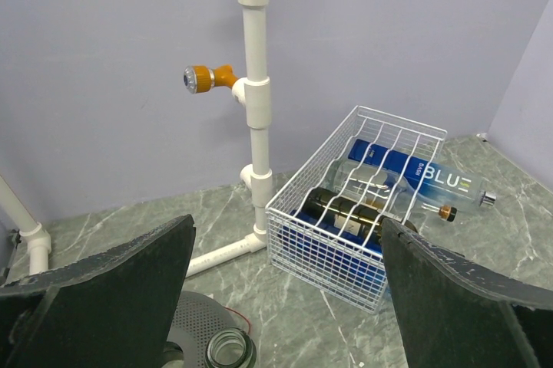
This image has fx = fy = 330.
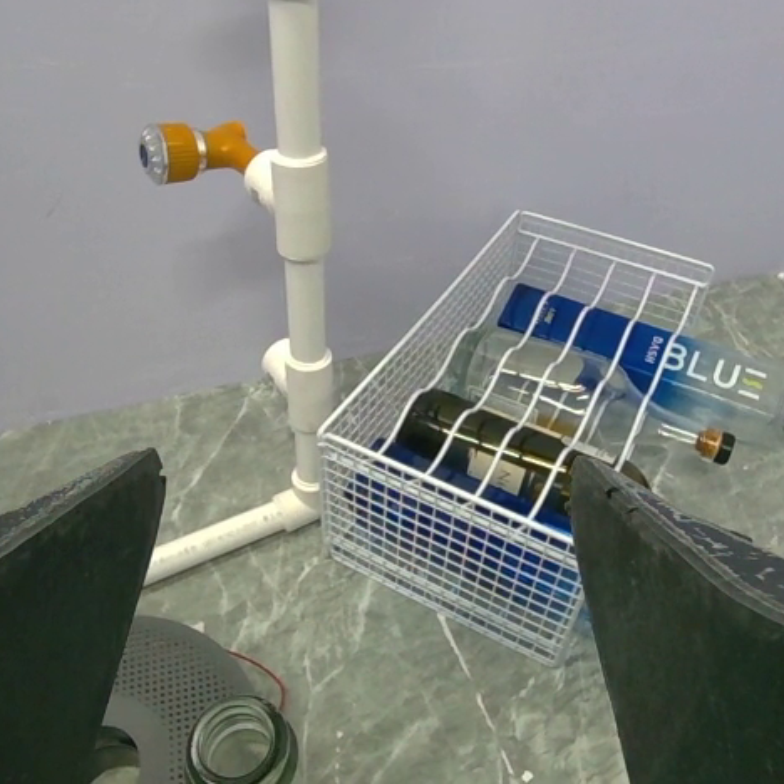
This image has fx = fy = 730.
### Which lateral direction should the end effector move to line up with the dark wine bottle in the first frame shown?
right

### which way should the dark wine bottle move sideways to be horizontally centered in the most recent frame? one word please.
left

